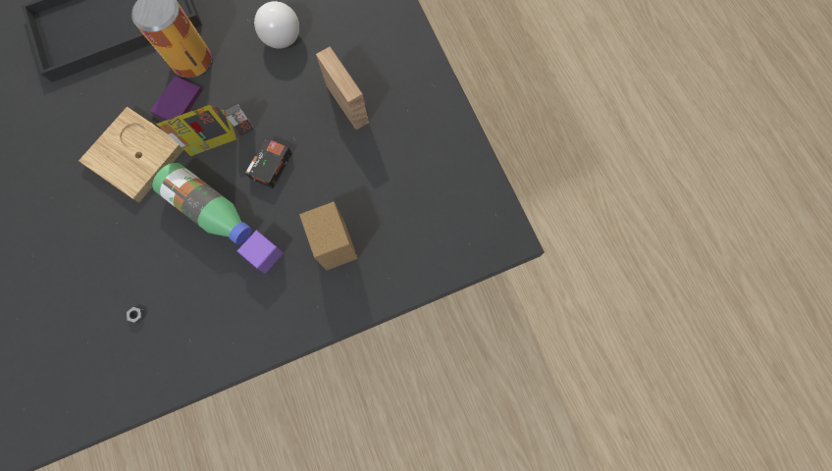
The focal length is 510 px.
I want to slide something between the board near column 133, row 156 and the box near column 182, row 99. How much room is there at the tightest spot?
Approx. 1.4 centimeters.

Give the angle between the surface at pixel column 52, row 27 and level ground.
Approx. 0°.

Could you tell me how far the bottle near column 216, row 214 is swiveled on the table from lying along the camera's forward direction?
Approx. 50°.

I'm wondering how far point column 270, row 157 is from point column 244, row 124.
Approx. 6.8 centimeters.

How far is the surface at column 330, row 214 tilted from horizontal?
Approx. 0°.

